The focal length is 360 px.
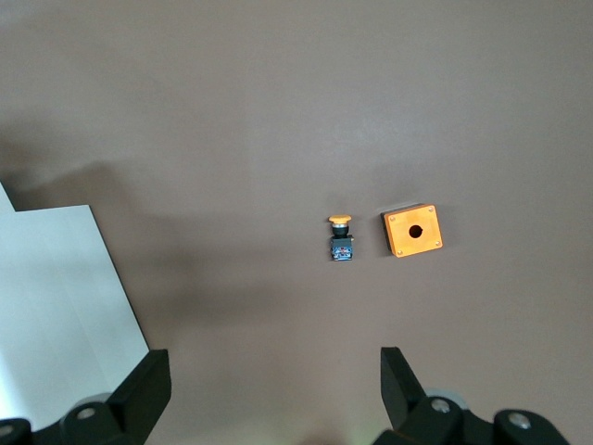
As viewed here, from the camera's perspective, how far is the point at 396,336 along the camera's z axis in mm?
661

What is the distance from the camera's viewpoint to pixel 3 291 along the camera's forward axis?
16.38 inches

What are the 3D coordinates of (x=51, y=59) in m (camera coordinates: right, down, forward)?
(-0.430, -0.286, 0.618)

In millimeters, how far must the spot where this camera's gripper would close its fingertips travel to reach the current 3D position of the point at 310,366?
550

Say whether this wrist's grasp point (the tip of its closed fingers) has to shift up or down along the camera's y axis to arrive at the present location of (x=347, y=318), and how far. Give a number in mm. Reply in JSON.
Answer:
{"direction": "down", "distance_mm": 114}

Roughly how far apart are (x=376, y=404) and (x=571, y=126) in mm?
607

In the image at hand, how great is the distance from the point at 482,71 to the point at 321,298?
0.481 m

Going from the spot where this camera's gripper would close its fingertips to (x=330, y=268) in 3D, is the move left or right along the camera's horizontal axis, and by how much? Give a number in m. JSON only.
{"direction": "right", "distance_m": 0.068}

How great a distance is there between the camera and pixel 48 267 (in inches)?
19.57

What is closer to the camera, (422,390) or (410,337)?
(422,390)

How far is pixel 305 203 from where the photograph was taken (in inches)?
25.08

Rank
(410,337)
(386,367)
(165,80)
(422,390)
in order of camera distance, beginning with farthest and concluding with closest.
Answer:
(410,337)
(165,80)
(386,367)
(422,390)

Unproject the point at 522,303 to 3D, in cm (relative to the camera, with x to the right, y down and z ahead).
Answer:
(40.7, 14.5, 64.8)

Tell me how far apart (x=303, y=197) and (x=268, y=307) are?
211 mm

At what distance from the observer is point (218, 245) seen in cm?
64.9

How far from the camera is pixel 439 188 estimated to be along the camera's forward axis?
62.8cm

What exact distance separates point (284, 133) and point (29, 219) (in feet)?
1.323

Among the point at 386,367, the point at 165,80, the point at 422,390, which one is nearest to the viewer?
the point at 422,390

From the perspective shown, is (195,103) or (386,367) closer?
(386,367)

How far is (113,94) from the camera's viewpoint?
0.622 m

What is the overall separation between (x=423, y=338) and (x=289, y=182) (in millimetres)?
379

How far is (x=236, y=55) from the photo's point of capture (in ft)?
2.001

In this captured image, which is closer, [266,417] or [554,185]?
[554,185]

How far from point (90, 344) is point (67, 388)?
0.250 feet

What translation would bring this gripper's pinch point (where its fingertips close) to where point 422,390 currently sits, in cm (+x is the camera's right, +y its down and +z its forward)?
(5.1, -0.5, -4.7)

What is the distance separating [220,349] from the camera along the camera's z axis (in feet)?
2.204

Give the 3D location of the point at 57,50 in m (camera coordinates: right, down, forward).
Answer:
(-0.418, -0.301, 0.616)
